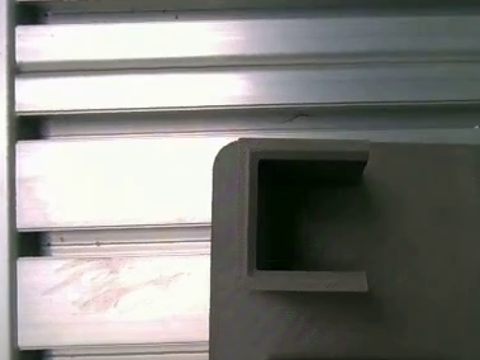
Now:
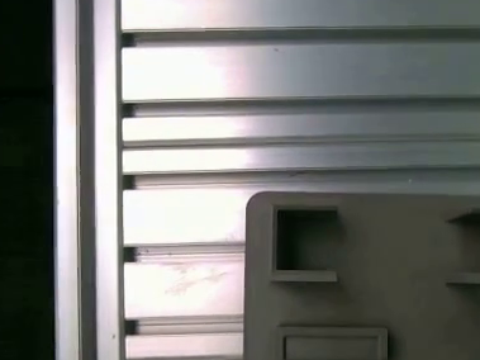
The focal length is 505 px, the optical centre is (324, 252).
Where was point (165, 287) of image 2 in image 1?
[84, 296]
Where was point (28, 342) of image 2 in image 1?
hidden
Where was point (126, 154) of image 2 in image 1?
[21, 82]
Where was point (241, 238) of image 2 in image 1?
[206, 218]
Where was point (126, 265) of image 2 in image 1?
[20, 261]
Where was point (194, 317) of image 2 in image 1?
[131, 345]
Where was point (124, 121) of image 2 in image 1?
[19, 29]
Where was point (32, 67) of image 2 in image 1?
hidden
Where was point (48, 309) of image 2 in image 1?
hidden
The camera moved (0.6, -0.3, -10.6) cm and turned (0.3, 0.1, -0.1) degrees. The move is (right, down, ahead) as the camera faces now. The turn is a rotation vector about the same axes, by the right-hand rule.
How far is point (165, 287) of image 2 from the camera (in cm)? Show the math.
Same point in image 1: (84, 296)
Lens distortion: small
Corrected for the turn = (84, 296) rotated by (-0.3, -0.1, 0.1) degrees = (83, 298)
Shift in x = 83 - 165 = -82 px
Pixels from centre = 83 - 324 = -241 px
Depth = (focal length × move right - pixels from centre × move ahead) / shift = (505 × 0.6 - (-241) × (-10.6)) / (-82) = (303 - 2554.6) / (-82) = -2251.6 / (-82) = 27.5 cm
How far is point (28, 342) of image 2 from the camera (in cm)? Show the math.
Same point in image 1: hidden, so can't triangulate
Estimated depth ≈ 108.0 cm
